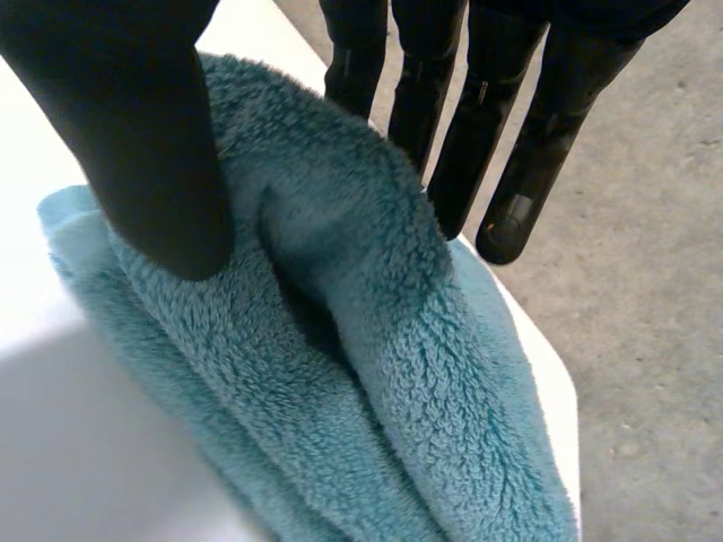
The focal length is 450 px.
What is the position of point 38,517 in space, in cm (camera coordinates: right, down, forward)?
(-7.8, 6.1, 10.7)

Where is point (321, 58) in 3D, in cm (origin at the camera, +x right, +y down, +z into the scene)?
(-4.4, -25.5, 54.0)

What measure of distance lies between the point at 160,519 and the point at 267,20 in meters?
0.484

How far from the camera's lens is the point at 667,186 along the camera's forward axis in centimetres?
43.0

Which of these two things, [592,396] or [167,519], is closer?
[167,519]

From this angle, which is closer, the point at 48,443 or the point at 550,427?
the point at 48,443

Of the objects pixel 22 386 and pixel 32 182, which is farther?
pixel 32 182

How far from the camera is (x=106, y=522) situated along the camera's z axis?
11.6cm

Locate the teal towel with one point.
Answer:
(362,317)

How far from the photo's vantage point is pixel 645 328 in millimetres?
469

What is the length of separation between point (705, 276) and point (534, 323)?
0.556ft

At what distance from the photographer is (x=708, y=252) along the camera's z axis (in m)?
0.429

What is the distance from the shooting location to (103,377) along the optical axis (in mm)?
135

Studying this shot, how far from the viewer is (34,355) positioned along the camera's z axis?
126 millimetres

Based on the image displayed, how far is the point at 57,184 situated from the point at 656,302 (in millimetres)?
519

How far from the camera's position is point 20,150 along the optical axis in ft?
0.534

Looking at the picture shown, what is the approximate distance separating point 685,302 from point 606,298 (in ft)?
0.233

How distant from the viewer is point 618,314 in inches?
18.78
